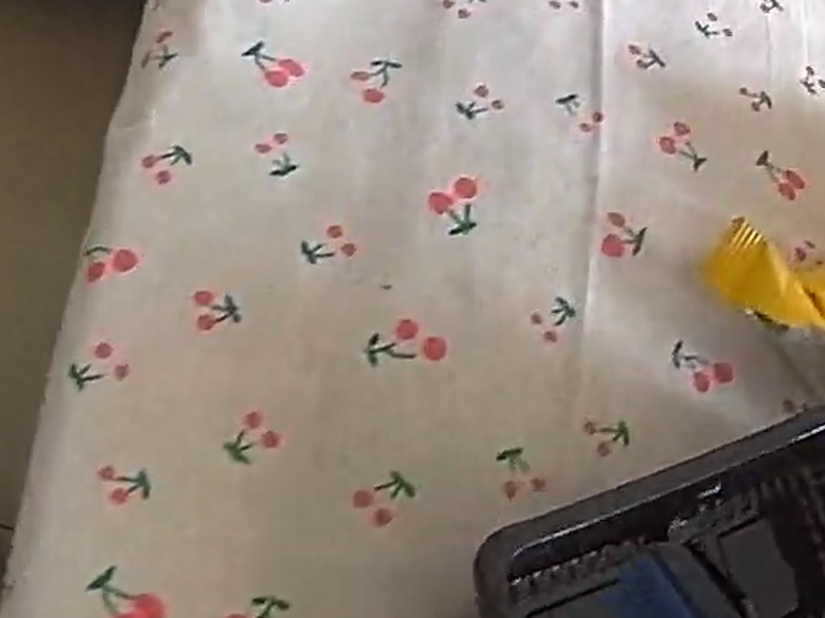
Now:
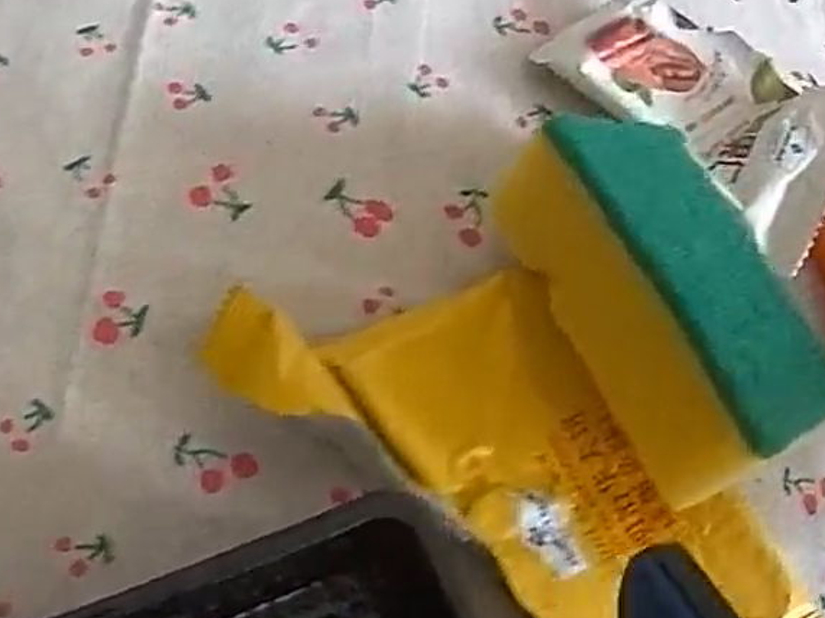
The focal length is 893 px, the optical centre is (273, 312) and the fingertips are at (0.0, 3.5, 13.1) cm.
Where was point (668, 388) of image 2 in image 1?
out of view
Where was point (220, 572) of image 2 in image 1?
[755, 449]
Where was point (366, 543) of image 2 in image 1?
out of view
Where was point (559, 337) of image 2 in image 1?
out of view
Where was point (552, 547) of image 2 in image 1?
out of view
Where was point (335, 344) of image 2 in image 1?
[806, 276]
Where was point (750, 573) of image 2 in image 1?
out of view
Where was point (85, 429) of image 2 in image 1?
[602, 328]
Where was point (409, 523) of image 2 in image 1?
out of view
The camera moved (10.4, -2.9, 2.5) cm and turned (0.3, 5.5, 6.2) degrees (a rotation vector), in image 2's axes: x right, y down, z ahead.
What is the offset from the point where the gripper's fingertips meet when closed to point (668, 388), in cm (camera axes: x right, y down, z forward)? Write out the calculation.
Same point in image 1: out of view, so can't triangulate
Depth by eye ≈ 16.7 cm
Right of the camera ≈ 8.0 cm
Down from the camera ≈ 1.5 cm
From the fingertips = (right, down, depth) - fingertips = (8.0, 1.5, 16.7) - (0.0, 3.5, 13.1) = (8.0, -2.0, 3.6) cm
Is that point where the fingertips would close? no
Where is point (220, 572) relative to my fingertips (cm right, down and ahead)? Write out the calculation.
Same point in image 1: (755, 449)
Lens distortion: too large to triangulate
Depth by eye ≈ 15.4 cm
Right of the camera = (x - centre x) · depth / focal length = (220 - 273) · 15.4 / 893 = -0.9 cm
Down from the camera = (y - centre y) · depth / focal length = (572 - 312) · 15.4 / 893 = 4.5 cm
From the fingertips = (right, down, depth) - fingertips = (-0.9, 4.5, 15.4) - (0.0, 3.5, 13.1) = (-0.9, 1.0, 2.3) cm
Is that point where the fingertips would close? no
